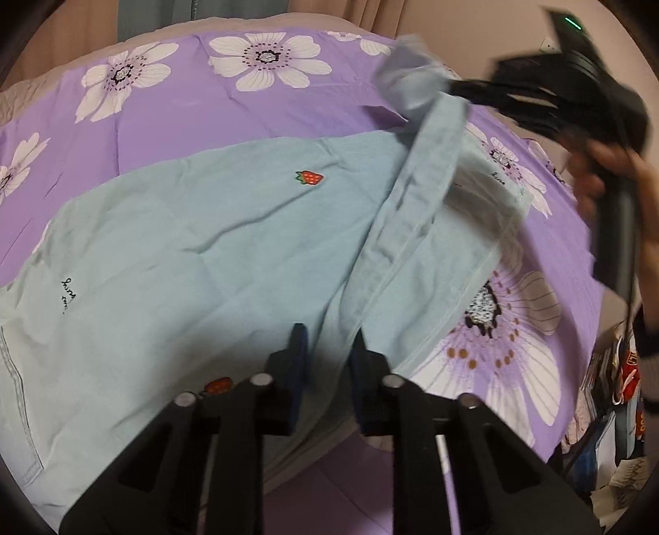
> I'm wondering how far the pants seen at 197,246 is from the sheet seen at 173,119. (Unit: metres) Return JSON.
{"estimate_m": 0.185}
> what depth is the sheet seen at 173,119 at
(Unit: metres) Return JSON.
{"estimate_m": 0.204}
> what is distance of the spot at pixel 408,264 to the camera
(Unit: metres) Return JSON.
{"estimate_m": 0.170}
> Answer this for the image: the spot at pixel 160,96 closer to the camera than the pants seen at 197,246? Return JSON.
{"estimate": false}
> Which is closer to the camera if you compare the spot at pixel 471,209 and the spot at pixel 409,301? Return JSON.
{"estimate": "spot at pixel 409,301"}
